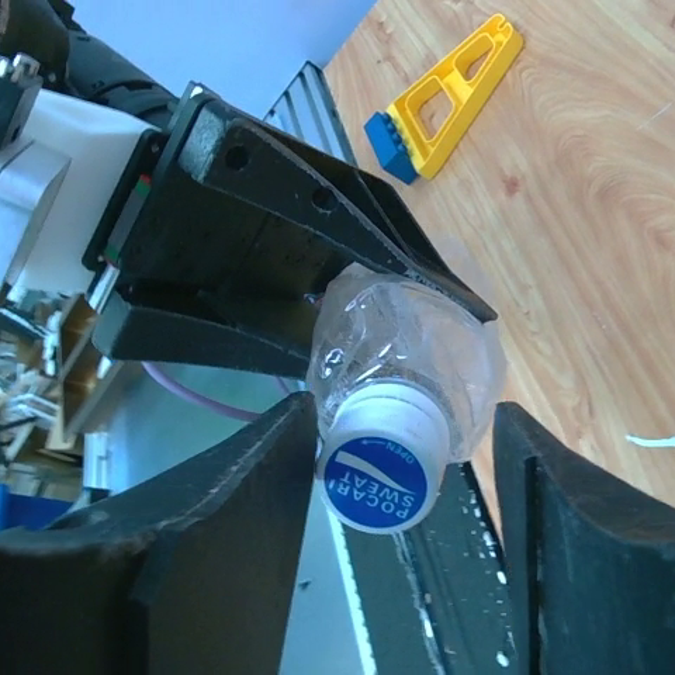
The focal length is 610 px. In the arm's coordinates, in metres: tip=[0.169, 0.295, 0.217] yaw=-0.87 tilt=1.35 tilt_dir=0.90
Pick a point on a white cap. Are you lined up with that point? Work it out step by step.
White cap: pixel (386, 449)
Going straight down, the gripper lands at: (403, 407)
Gap right in the image ≈ 0.007 m (as if seen from straight overhead; perspective puts the point's pixel left of the landing spot)
Gap up in the image ≈ -0.014 m
Image right, in the arm's axes = (cos(yaw), sin(yaw)) = (cos(-0.87), sin(-0.87)) = (0.645, -0.764)
Image up, in the arm's axes = (-sin(yaw), cos(yaw)) = (0.764, 0.645)
Move = gap right · image right + gap up · image up = 0.007 · (0.645, -0.764) + (-0.014) · (0.764, 0.645) = (-0.006, -0.014) m
Goal = tip + move = (0.169, 0.295) + (-0.006, -0.014) = (0.163, 0.281) m
Distance to move = √((-0.006)² + (-0.014)²) = 0.015 m
Lined up (within 0.02 m)? 0.015 < 0.02, so yes
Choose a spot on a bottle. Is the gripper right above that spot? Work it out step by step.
Bottle: pixel (405, 364)
Going straight down, the gripper lands at: (403, 407)
Gap right in the image ≈ -0.013 m
Gap up in the image ≈ 0.019 m
Image right, in the arm's axes = (cos(yaw), sin(yaw)) = (cos(-0.87), sin(-0.87)) = (0.645, -0.764)
Image up, in the arm's axes = (-sin(yaw), cos(yaw)) = (0.764, 0.645)
Move = gap right · image right + gap up · image up = -0.013 · (0.645, -0.764) + 0.019 · (0.764, 0.645) = (0.006, 0.022) m
Goal = tip + move = (0.169, 0.295) + (0.006, 0.022) = (0.175, 0.317) m
Distance to move = √(0.006² + 0.022²) = 0.023 m
Lined up (within 0.02 m)? 0.023 ≥ 0.02, so no
